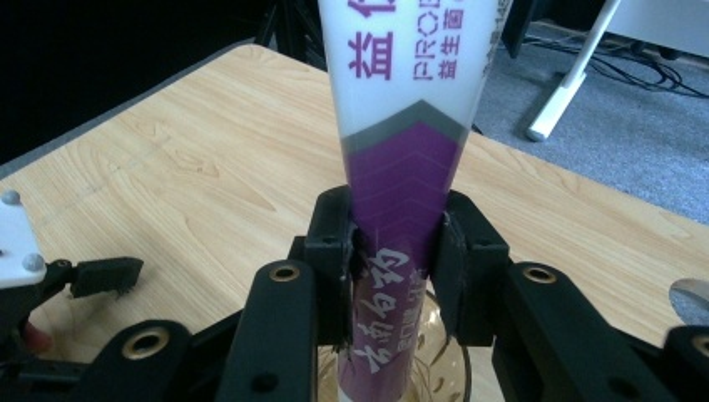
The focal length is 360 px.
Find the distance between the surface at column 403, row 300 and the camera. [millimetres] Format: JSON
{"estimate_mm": 90}
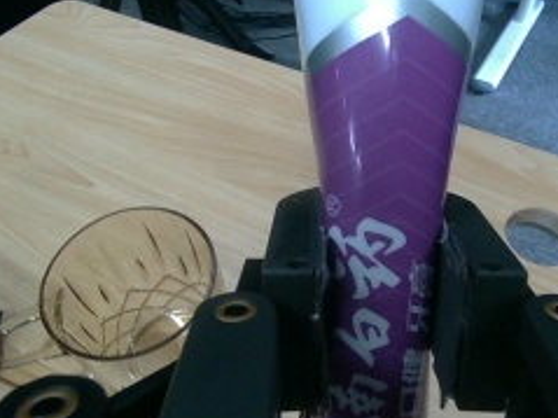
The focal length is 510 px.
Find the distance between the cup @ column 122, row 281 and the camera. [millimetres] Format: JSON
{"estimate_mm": 283}
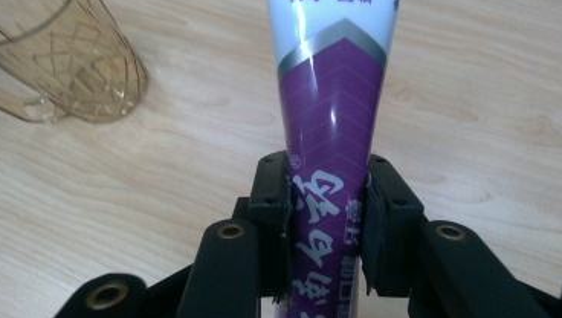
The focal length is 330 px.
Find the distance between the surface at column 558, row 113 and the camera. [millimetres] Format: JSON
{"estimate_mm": 254}
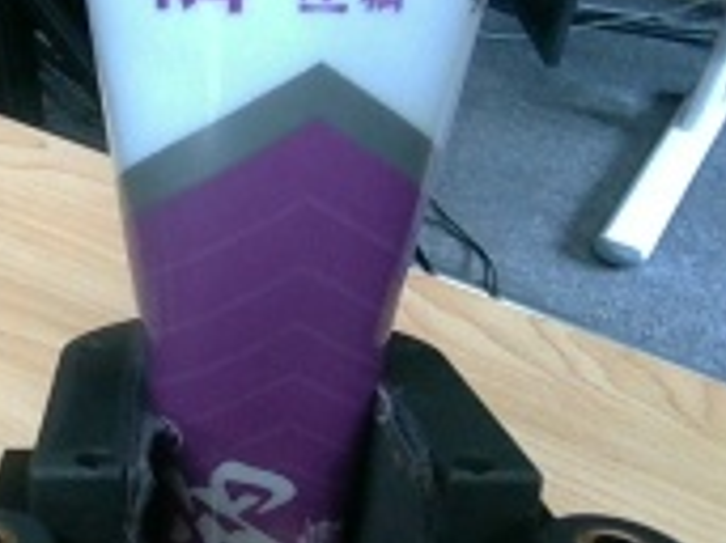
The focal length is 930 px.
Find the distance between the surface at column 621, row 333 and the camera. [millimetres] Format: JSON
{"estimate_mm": 1287}
